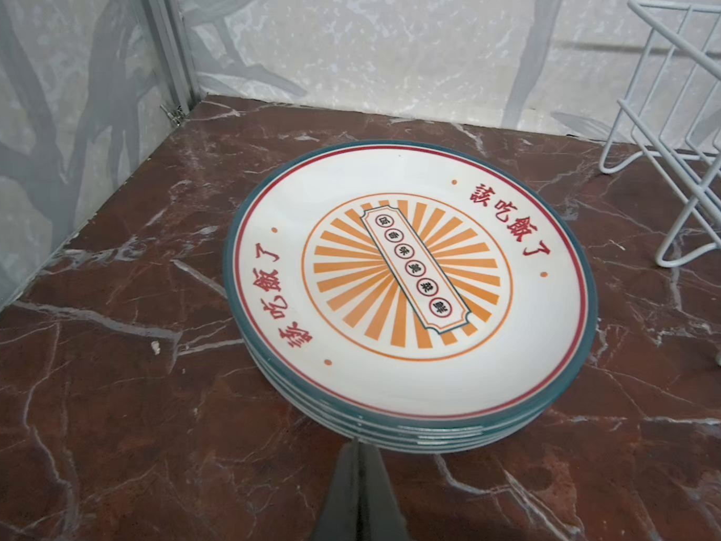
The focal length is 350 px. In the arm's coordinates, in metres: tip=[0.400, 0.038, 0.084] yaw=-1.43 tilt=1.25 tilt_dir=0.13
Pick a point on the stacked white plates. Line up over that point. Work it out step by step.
Stacked white plates: pixel (408, 298)
Going straight down, the gripper lands at: (355, 526)
Offset right in the image ≈ 0.028 m
Offset up in the image ≈ 0.093 m
Image right, in the arm's axes = (cos(yaw), sin(yaw)) = (cos(-1.43), sin(-1.43)) = (0.140, -0.990)
Image up, in the arm's axes = (-sin(yaw), cos(yaw)) = (0.990, 0.140)
Move = offset right × image right + offset up × image up = 0.028 × (0.140, -0.990) + 0.093 × (0.990, 0.140) = (0.096, -0.015) m
Target = tip + move = (0.400, 0.038) + (0.096, -0.015) = (0.496, 0.023) m
Distance to move = √(0.096² + (-0.015)²) = 0.097 m
Lined up already (within 0.02 m)? 0.097 ≥ 0.02, so no
